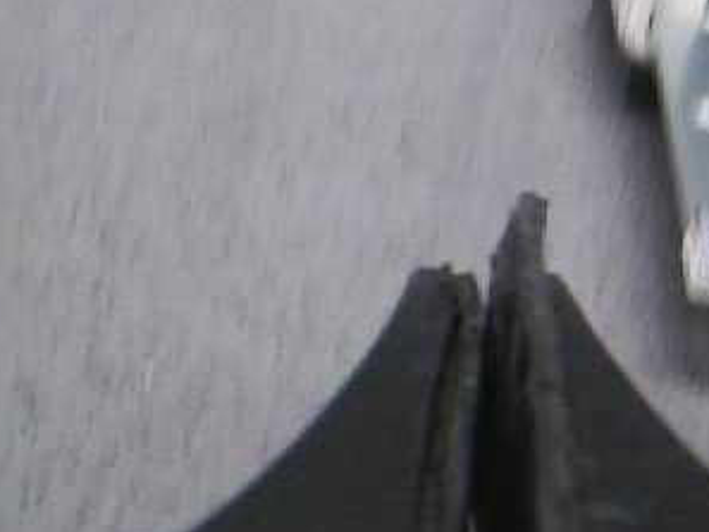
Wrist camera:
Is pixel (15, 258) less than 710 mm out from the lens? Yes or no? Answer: Yes.
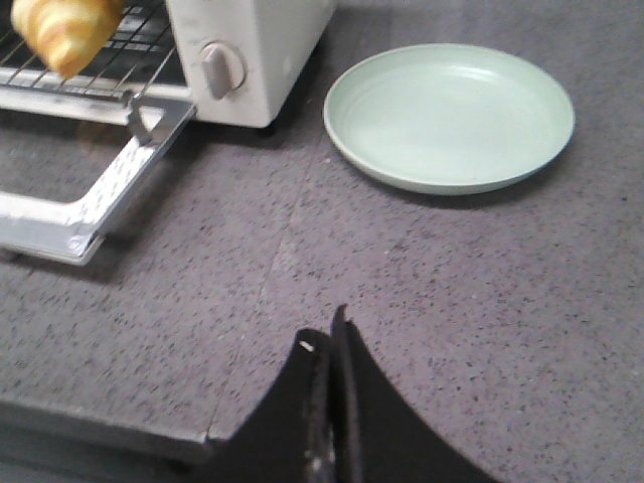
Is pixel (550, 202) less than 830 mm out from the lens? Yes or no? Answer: Yes.
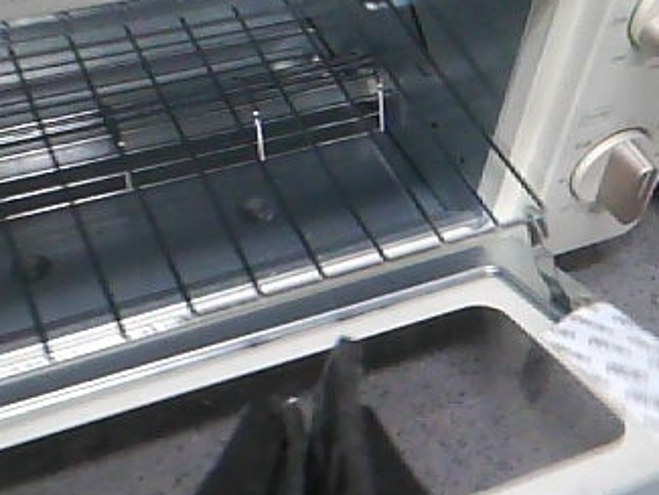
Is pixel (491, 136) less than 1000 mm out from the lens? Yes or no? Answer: Yes.
